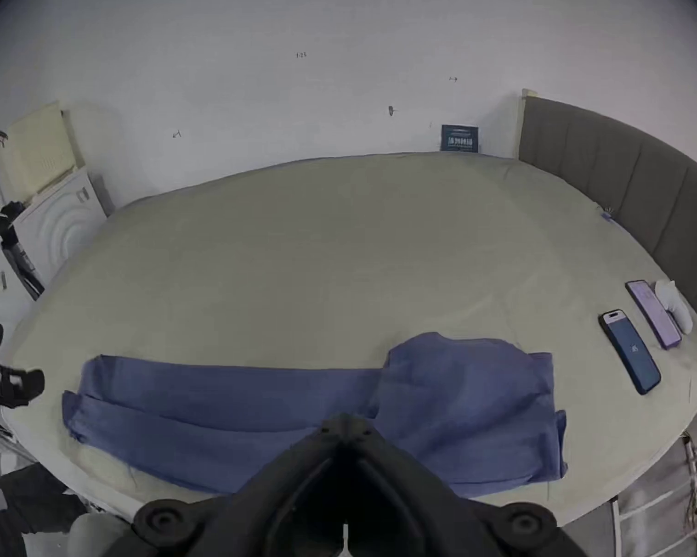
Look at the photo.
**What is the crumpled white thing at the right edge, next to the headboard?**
It looks like a crumpled tissue.

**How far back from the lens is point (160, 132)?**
around 36.8 inches

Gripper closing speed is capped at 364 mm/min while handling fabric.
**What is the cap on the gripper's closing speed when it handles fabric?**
The closing speed is capped at 364 mm/min.

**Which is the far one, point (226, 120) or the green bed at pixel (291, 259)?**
point (226, 120)

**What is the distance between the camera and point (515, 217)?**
around 20.2 inches

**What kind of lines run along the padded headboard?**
Vertical seams dividing it into panels

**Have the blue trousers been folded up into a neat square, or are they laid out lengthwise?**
They are laid out lengthwise across the bed.

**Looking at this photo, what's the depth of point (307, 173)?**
around 34.5 inches

